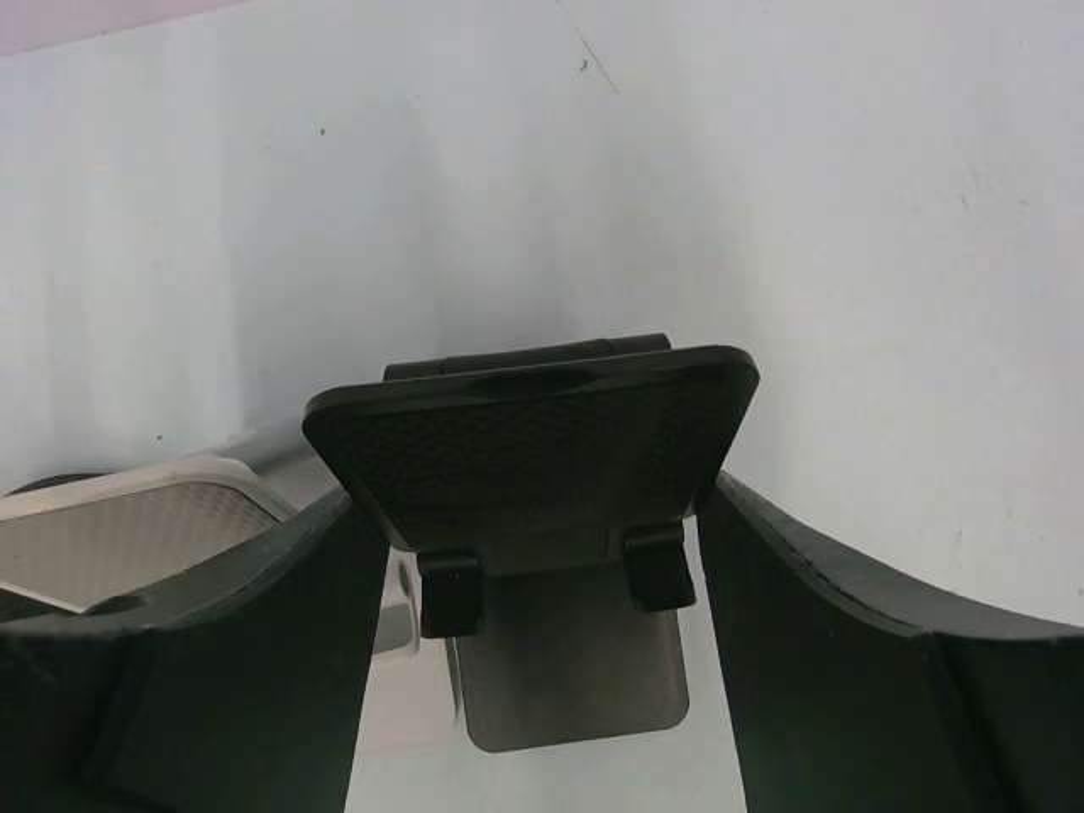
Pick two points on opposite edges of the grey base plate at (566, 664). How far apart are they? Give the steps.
True size: about 7.0 cm
Opposite edges: (461, 670), (680, 640)
Size in the image = sqrt((680 - 461)^2 + (670 - 640)^2) = 221 px
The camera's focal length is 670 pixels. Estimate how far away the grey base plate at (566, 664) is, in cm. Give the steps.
Distance from the camera = focal length * true size / size in the image = 670 * 7.0 / 221 = 21.2 cm
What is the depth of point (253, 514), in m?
0.123
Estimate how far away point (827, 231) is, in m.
0.228
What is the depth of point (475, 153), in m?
0.241
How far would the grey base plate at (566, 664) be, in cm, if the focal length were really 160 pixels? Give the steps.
Distance from the camera = focal length * true size / size in the image = 160 * 7.0 / 221 = 5.1 cm
